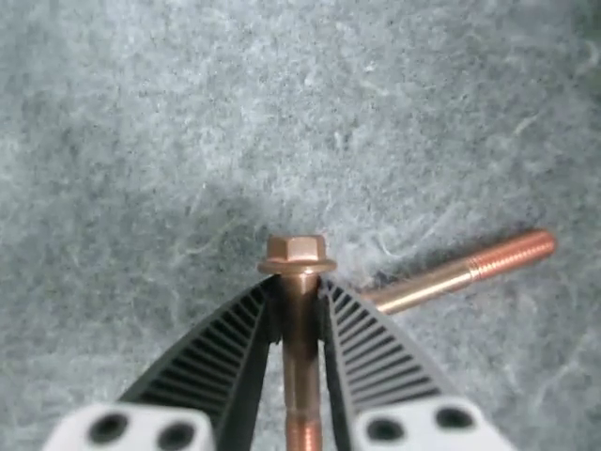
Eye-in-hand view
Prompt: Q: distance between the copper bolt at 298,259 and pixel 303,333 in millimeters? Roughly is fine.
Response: 21

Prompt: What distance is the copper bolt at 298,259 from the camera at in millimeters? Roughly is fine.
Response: 124

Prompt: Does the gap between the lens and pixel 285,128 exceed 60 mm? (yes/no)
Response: yes

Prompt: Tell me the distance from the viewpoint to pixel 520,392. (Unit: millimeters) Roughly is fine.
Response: 140

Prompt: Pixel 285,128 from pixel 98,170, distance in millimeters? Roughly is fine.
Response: 69

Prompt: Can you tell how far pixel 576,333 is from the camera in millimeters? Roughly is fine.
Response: 140

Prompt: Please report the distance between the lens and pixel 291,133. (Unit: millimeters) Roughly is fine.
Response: 149

